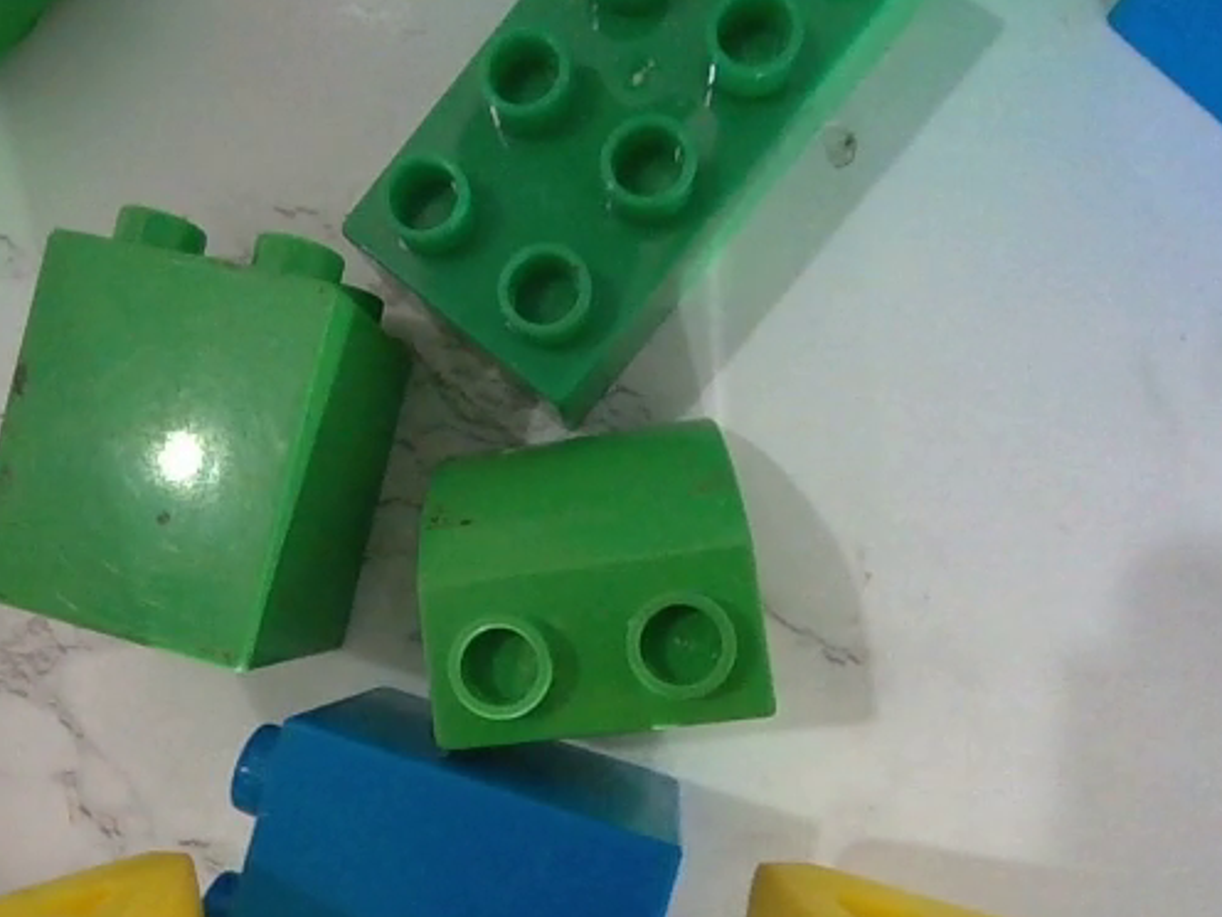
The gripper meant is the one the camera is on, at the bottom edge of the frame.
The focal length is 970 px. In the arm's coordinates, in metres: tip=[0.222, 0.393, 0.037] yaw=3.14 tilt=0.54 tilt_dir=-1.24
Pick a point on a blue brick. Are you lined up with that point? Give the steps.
Blue brick: at (432, 913)
Going straight down, the gripper lands at: (476, 912)
Error right in the image ≈ -0.003 m
Error up in the image ≈ 0.002 m
Image right, in the arm's axes = (cos(yaw), sin(yaw)) = (cos(3.14), sin(3.14)) = (-1.000, 0.002)
Image up, in the arm's axes = (-sin(yaw), cos(yaw)) = (-0.002, -1.000)
Move = error right × image right + error up × image up = -0.003 × (-1.000, 0.002) + 0.002 × (-0.002, -1.000) = (0.003, -0.002) m
New position = tip + move = (0.222, 0.393) + (0.003, -0.002) = (0.225, 0.391) m
Distance to move = √(0.003² + (-0.002)²) = 0.004 m
Lined up (within 0.02 m)? 0.004 < 0.02, so yes
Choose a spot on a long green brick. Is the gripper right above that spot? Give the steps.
Long green brick: at (644, 136)
Going straight down, the gripper lands at: (476, 912)
Error right in the image ≈ 0.017 m
Error up in the image ≈ 0.076 m
Image right, in the arm's axes = (cos(yaw), sin(yaw)) = (cos(3.14), sin(3.14)) = (-1.000, 0.002)
Image up, in the arm's axes = (-sin(yaw), cos(yaw)) = (-0.002, -1.000)
Move = error right × image right + error up × image up = 0.017 × (-1.000, 0.002) + 0.076 × (-0.002, -1.000) = (-0.017, -0.076) m
New position = tip + move = (0.222, 0.393) + (-0.017, -0.076) = (0.205, 0.317) m
Distance to move = √((-0.017)² + (-0.076)²) = 0.078 m
Lined up (within 0.02 m)? 0.078 ≥ 0.02, so no
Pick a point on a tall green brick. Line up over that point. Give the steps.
Tall green brick: at (176, 444)
Going straight down, the gripper lands at: (476, 912)
Error right in the image ≈ -0.028 m
Error up in the image ≈ 0.045 m
Image right, in the arm's axes = (cos(yaw), sin(yaw)) = (cos(3.14), sin(3.14)) = (-1.000, 0.002)
Image up, in the arm's axes = (-sin(yaw), cos(yaw)) = (-0.002, -1.000)
Move = error right × image right + error up × image up = -0.028 × (-1.000, 0.002) + 0.045 × (-0.002, -1.000) = (0.028, -0.045) m
New position = tip + move = (0.222, 0.393) + (0.028, -0.045) = (0.250, 0.348) m
Distance to move = √(0.028² + (-0.045)²) = 0.053 m
Lined up already (within 0.02 m)? 0.053 ≥ 0.02, so no
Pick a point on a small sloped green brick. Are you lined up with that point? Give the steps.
Small sloped green brick: at (592, 592)
Going straight down, the gripper lands at: (476, 912)
Error right in the image ≈ 0.012 m
Error up in the image ≈ 0.031 m
Image right, in the arm's axes = (cos(yaw), sin(yaw)) = (cos(3.14), sin(3.14)) = (-1.000, 0.002)
Image up, in the arm's axes = (-sin(yaw), cos(yaw)) = (-0.002, -1.000)
Move = error right × image right + error up × image up = 0.012 × (-1.000, 0.002) + 0.031 × (-0.002, -1.000) = (-0.012, -0.031) m
New position = tip + move = (0.222, 0.393) + (-0.012, -0.031) = (0.210, 0.362) m
Distance to move = √((-0.012)² + (-0.031)²) = 0.033 m
Lined up (within 0.02 m)? 0.033 ≥ 0.02, so no
